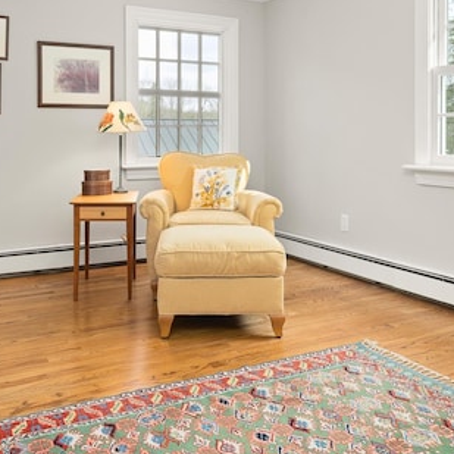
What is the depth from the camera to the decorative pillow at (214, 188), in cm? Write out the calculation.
Edges: (192, 189), (236, 189)
Physical size across the view ≈ 30.1 cm
Apparent size = 236 - 192 = 44 px
Focal length ≈ 560 px
Depth = focal length · physical size / apparent size = 560 · 30.1 / 44 = 383.1 cm
